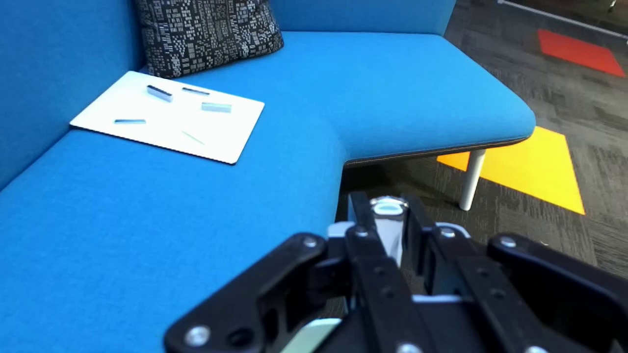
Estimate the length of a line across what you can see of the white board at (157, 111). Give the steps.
Physical size ~ 28.7 cm
Edges: (97, 97), (250, 134)
Size in the image = sqrt((250 - 97)**2 + (134 - 97)**2) = 157 px
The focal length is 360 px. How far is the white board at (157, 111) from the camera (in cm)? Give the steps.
Depth = focal length * physical size / size in the image = 360 * 28.7 / 157 = 65.8 cm
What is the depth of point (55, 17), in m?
0.548
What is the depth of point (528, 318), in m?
0.078
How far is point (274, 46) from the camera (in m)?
0.910
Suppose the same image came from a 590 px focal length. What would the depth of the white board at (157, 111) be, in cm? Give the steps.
Depth = focal length * physical size / size in the image = 590 * 28.7 / 157 = 107.9 cm
